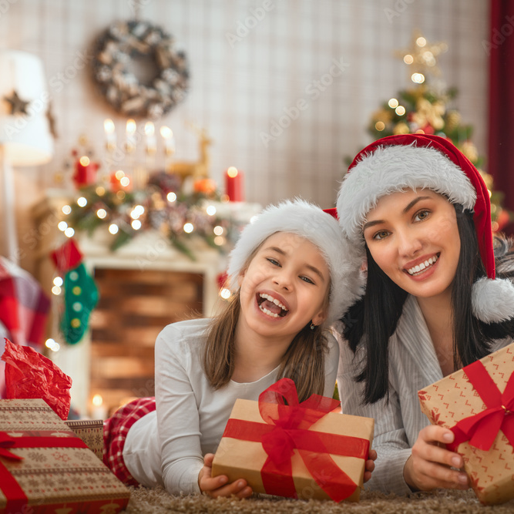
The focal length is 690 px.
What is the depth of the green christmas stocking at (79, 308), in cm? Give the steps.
Opposite edges: (82, 262), (75, 344)
True size ≈ 37.8 cm
Apparent size = √((82 - 75)² + (344 - 262)²) = 82 px
Distance = focal length × true size / apparent size = 690 × 37.8 / 82 = 318.1 cm
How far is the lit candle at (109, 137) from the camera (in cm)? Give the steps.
Opposite edges: (108, 118), (112, 151)
True size ≈ 20.2 cm
Apparent size = √((112 - 108)² + (151 - 118)²) = 33 px
Distance = focal length × true size / apparent size = 690 × 20.2 / 33 = 422.4 cm
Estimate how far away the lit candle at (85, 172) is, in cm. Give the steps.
Opposite edges: (85, 155), (85, 186)
True size ≈ 17.5 cm
Apparent size = 186 - 155 = 31 px
Distance = focal length × true size / apparent size = 690 × 17.5 / 31 = 389.5 cm
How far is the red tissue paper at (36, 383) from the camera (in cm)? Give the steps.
Opposite edges: (0, 358), (71, 385)
True size ≈ 15.9 cm
Apparent size = √((71 - 0)² + (385 - 358)²) = 76 px
Distance = focal length × true size / apparent size = 690 × 15.9 / 76 = 144.4 cm
